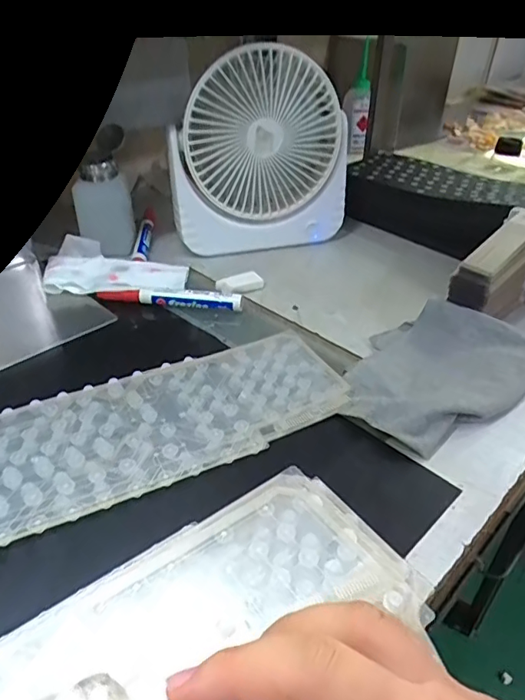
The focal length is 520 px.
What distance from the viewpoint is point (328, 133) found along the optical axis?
0.547 m

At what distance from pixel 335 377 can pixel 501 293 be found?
0.222 m

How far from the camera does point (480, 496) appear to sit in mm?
324

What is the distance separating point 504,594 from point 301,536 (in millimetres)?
1078

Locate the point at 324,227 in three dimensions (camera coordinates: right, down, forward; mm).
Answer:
(72, -143, 603)

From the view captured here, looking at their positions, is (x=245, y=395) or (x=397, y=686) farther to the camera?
(x=245, y=395)

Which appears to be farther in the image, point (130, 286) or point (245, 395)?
point (130, 286)

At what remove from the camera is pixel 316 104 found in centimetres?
54.0

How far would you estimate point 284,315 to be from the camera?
501 millimetres

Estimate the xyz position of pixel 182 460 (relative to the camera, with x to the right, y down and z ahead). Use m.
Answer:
(-0.052, 0.072, 0.335)

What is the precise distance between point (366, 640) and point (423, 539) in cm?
14.9

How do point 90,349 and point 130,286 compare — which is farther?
point 90,349

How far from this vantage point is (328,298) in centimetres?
51.5

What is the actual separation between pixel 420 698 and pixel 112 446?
0.247 m

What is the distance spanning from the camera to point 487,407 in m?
0.373

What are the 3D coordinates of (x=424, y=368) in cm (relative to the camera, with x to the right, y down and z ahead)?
(12.8, 1.5, 40.6)

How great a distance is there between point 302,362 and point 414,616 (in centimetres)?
21.1

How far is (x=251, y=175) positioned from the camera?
1.820ft

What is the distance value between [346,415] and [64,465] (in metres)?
0.194

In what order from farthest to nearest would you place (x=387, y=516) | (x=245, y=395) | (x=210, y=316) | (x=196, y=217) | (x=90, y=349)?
(x=90, y=349) → (x=196, y=217) → (x=210, y=316) → (x=245, y=395) → (x=387, y=516)

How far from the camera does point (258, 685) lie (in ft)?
0.493

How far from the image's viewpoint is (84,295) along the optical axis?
0.509m

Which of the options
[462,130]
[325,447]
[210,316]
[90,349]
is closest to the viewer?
[325,447]
